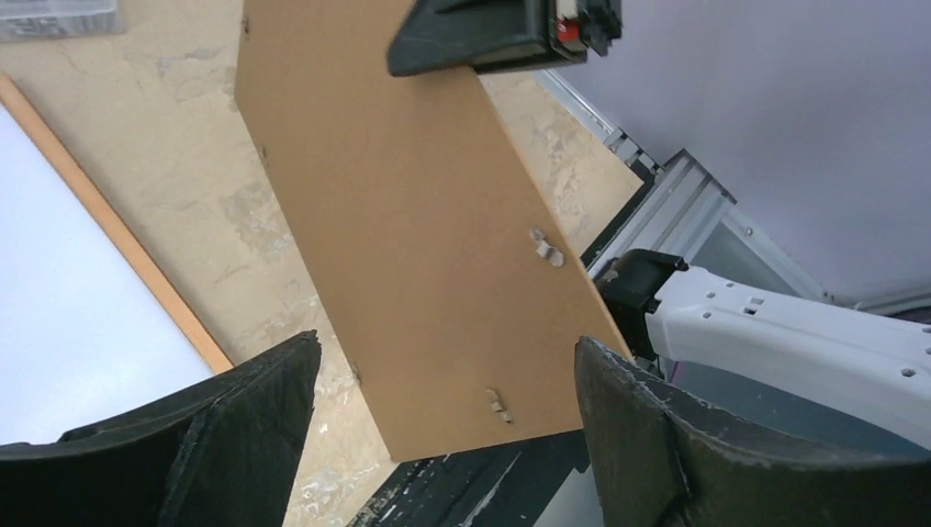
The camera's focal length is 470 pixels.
Q: What distance along the pointing axis separates the jaws from the metal clip at [548, 251] in cm? A rough figure will do. Tell me briefly.
A: Approximately 6cm.
Q: Would moving the gripper 20cm in its pointing direction leave it still before the board at [412, 202]? Reply YES or NO.
A: NO
Q: How far must I translate sideways so my jaws align with the metal clip at [548, 251] in cm? A rough figure will do. Tell me briefly.
A: Estimate: 4cm to the right.
